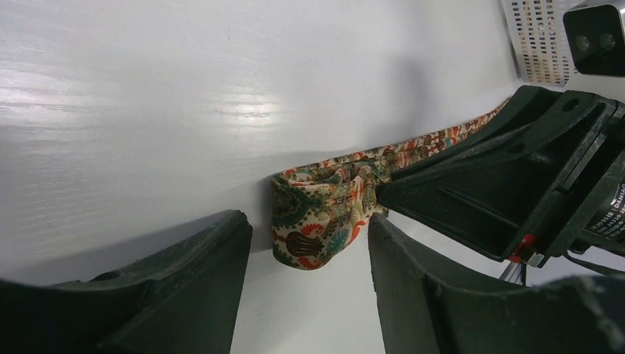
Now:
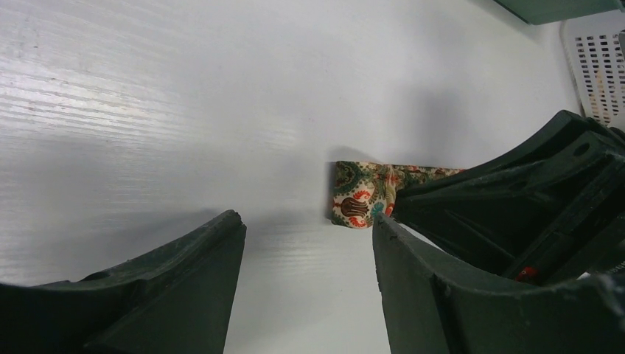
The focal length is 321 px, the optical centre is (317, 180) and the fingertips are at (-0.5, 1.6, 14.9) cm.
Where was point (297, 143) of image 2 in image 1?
[217, 153]
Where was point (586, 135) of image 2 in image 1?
[566, 94]
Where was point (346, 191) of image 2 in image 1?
[291, 223]
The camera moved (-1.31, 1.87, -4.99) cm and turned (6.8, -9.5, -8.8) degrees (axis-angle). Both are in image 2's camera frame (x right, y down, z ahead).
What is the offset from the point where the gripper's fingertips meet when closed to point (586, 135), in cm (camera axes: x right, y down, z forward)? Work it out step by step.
In image 1: (566, 94)
Lens distortion: small
With the camera's turn undone = (566, 94) rotated by (-6.8, 9.5, 8.8) degrees = (668, 172)
Parallax in x = 668 - 586 = 82 px
Pixels from centre = 668 - 317 = 351 px
Depth = (focal length * move right - pixels from centre * move ahead) / parallax = (321 * (-1.31) - 351 * (-4.99)) / 82 = (-420.51 - (-1751.49)) / 82 = 1330.98 / 82 = 16.2 cm
Right of the camera: about 13.8 cm
Down from the camera: about -2.3 cm
Offset = (right, down, depth) - fingertips = (13.8, -2.3, 16.2) - (-0.5, 1.6, 14.9) = (14.3, -3.9, 1.3) cm
Between the fingers? no
